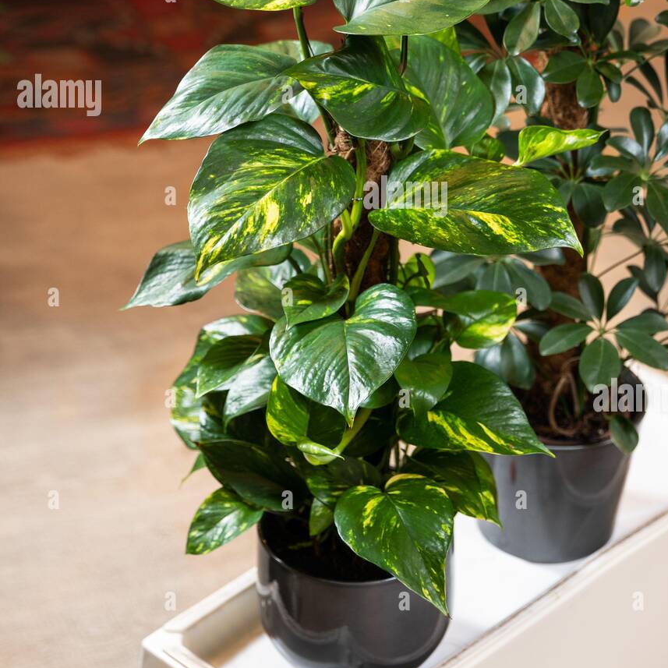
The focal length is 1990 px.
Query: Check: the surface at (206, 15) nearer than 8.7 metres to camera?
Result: yes
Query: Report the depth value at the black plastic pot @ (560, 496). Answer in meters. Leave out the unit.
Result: 2.14
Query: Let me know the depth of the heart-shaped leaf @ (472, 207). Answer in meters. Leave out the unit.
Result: 1.73
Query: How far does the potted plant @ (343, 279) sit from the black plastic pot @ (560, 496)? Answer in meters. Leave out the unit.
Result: 0.44
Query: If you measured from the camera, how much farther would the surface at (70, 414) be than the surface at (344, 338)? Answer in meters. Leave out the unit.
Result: 1.34
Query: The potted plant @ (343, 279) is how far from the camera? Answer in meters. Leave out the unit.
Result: 1.85
